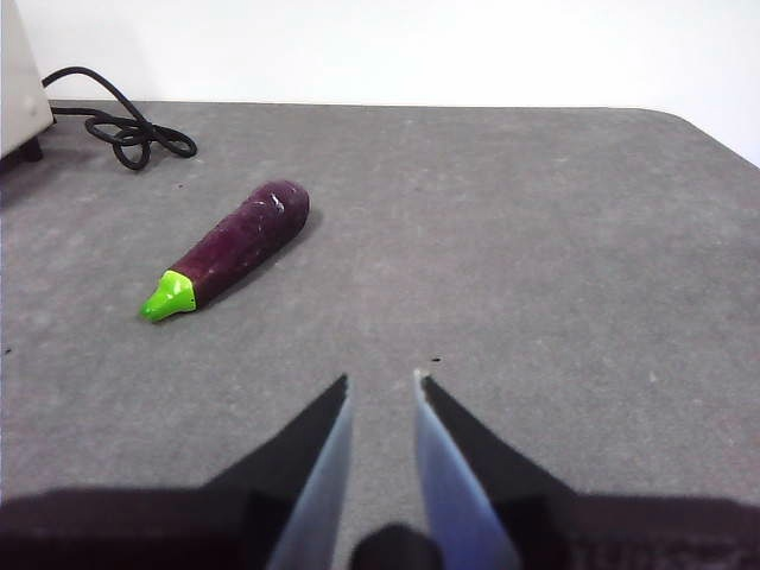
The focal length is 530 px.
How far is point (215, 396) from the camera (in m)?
0.28
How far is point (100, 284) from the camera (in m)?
0.37
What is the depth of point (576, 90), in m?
0.73
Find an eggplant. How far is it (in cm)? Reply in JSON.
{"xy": [270, 219], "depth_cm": 38.6}
